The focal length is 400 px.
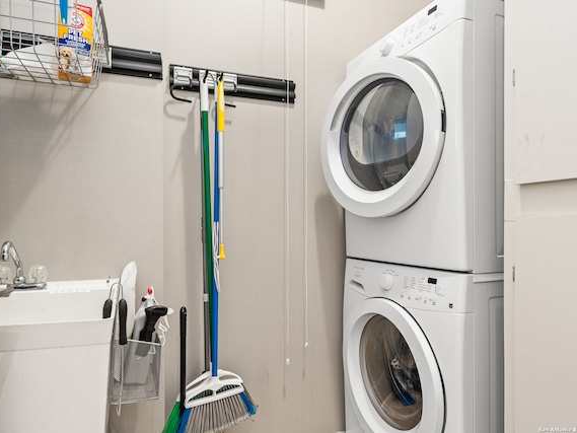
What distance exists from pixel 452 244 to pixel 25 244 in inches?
51.9

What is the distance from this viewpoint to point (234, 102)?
1599 millimetres

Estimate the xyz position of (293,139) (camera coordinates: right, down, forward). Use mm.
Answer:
(22, -328, 1681)

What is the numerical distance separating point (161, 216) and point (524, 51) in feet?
3.95

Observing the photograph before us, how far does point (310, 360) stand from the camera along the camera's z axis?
1693 millimetres

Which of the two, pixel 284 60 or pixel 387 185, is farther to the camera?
pixel 284 60

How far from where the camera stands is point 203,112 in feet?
4.71

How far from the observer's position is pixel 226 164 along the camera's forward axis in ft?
5.22

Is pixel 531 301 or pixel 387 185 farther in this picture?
pixel 387 185

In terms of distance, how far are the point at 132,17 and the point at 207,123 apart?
432mm

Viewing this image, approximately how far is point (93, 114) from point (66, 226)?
39cm

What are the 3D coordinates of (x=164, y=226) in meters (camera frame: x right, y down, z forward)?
(-0.46, 0.04, 1.50)

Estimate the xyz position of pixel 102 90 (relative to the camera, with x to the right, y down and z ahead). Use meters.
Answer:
(-0.63, -0.43, 1.36)

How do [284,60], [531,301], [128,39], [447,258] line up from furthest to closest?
[284,60]
[128,39]
[447,258]
[531,301]

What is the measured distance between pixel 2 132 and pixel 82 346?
769 millimetres

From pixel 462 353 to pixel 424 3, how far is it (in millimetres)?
1640

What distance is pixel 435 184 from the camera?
118 cm

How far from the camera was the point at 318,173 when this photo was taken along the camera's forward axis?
1716mm

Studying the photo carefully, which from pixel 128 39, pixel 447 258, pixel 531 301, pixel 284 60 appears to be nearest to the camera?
pixel 531 301

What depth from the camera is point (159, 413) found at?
4.57ft

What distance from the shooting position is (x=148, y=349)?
1139mm

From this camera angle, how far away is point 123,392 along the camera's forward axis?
1.13m

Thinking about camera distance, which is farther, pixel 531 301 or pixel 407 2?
pixel 407 2
